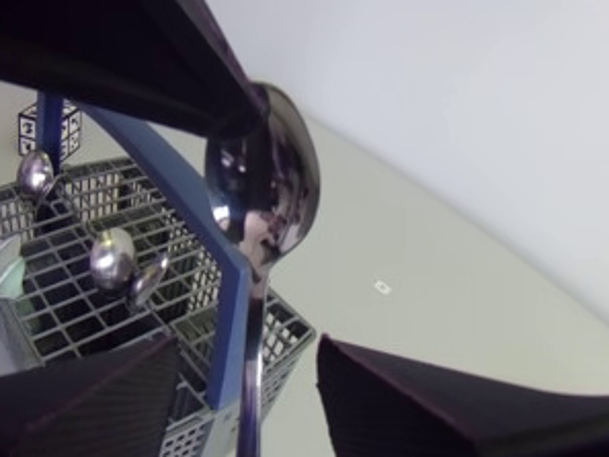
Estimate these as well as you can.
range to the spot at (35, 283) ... 231 mm
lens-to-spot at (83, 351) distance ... 215 mm
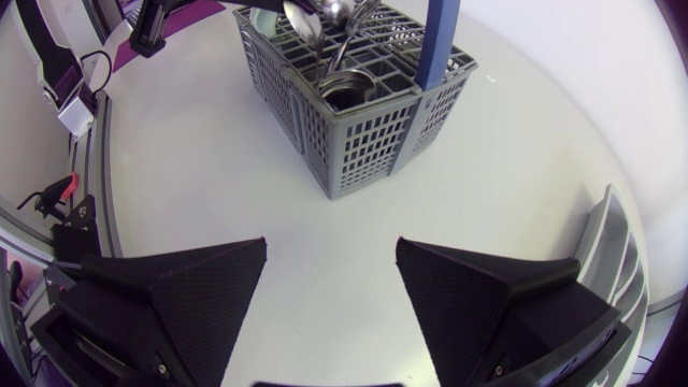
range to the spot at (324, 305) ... 188 mm
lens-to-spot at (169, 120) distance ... 287 mm
